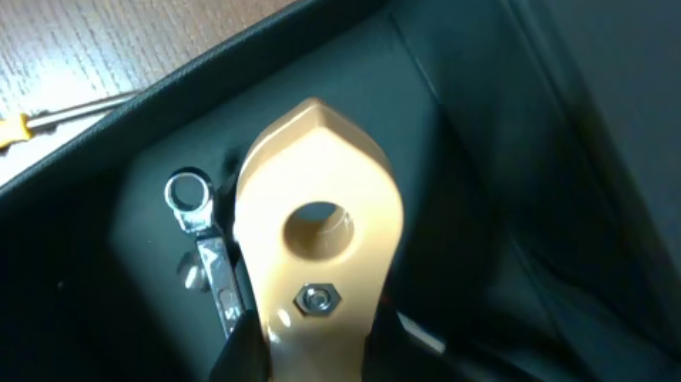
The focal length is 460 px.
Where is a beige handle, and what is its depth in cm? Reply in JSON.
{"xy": [315, 163], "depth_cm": 6.8}
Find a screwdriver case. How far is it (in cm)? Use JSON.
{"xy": [30, 329], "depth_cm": 17.0}
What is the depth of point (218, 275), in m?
0.175
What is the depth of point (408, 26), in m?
0.166
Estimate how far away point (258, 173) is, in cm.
6.9
